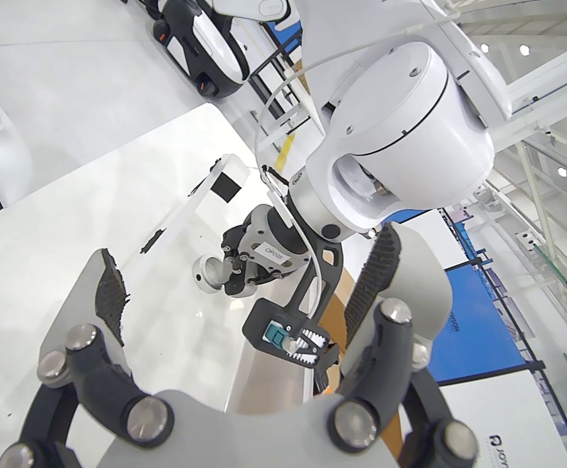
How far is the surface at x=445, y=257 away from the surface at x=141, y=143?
around 173.6 in
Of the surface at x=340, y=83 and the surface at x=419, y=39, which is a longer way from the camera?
the surface at x=340, y=83
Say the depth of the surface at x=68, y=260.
around 8.3 in
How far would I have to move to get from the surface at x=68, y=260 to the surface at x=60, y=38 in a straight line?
around 58.8 in
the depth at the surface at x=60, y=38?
around 42.3 in
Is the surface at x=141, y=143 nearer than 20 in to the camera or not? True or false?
true
